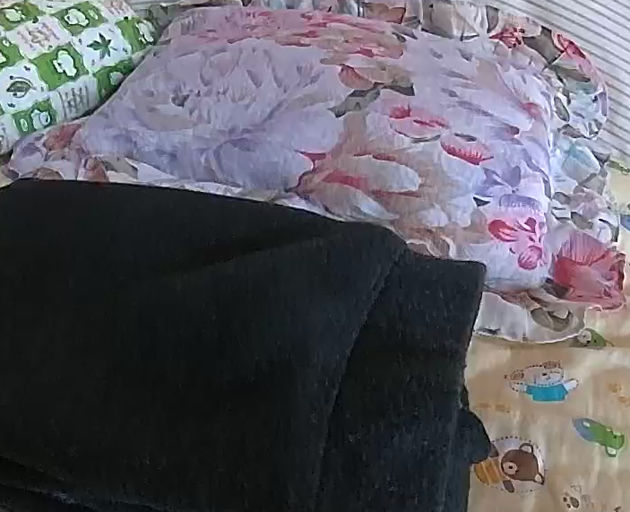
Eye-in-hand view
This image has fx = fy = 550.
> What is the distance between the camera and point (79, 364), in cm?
14.5 centimetres
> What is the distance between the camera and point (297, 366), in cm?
13.8 centimetres
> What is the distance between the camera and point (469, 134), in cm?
35.5 centimetres
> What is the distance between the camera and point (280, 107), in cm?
37.8 centimetres
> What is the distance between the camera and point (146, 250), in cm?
18.3 centimetres
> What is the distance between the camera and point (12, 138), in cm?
44.4 centimetres
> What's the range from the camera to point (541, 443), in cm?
21.5 centimetres
